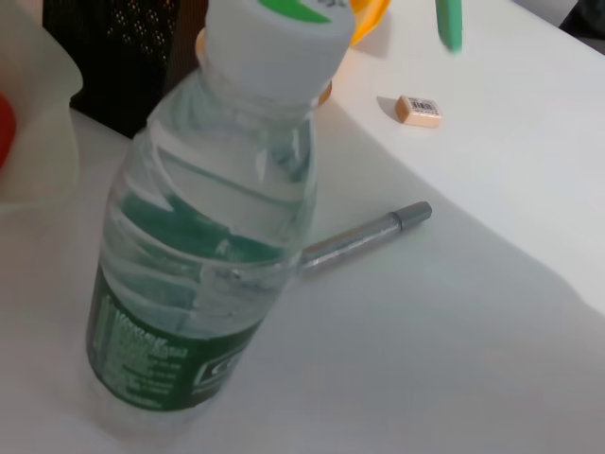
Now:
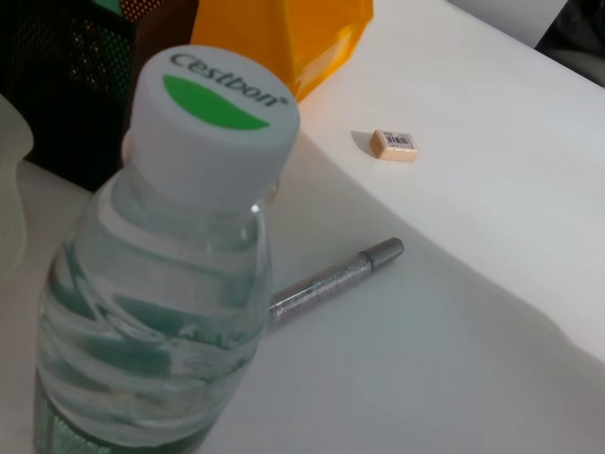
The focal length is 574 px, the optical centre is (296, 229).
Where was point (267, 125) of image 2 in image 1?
[329, 21]
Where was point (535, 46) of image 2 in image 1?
[559, 25]
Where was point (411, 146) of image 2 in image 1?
[435, 112]
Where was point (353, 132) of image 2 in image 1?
[378, 98]
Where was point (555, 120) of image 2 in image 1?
[577, 96]
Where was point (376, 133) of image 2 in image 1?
[402, 99]
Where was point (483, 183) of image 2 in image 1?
[505, 151]
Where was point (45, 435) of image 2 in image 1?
[104, 333]
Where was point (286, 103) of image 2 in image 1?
[343, 6]
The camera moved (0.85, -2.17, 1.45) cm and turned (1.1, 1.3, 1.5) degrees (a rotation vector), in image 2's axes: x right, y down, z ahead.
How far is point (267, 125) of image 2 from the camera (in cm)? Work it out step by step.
Same point in image 1: (329, 21)
Lens distortion: small
Corrected for the turn = (329, 21) rotated by (-1.1, -1.3, -1.5) degrees = (311, 33)
Parallax in y = 33 - 125 = -92 px
Pixels from centre = 33 - 229 = -196 px
Depth = (focal length × move down - pixels from centre × move ahead) / parallax = (574 × (-2.17) - (-196) × 1.45) / (-92) = (-1245.58 - (-284.2)) / (-92) = -961.38 / (-92) = 10.4 cm
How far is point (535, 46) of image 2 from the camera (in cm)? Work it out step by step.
Same point in image 1: (559, 25)
Lens distortion: small
Corrected for the turn = (559, 25) rotated by (-1.1, -1.3, -1.5) degrees = (537, 33)
Parallax in y = 33 - 46 = -13 px
Pixels from centre = 33 - 229 = -196 px
Depth = (focal length × move down - pixels from centre × move ahead) / parallax = (574 × (-2.17) - (-196) × 1.45) / (-13) = (-1245.58 - (-284.2)) / (-13) = -961.38 / (-13) = 74.0 cm
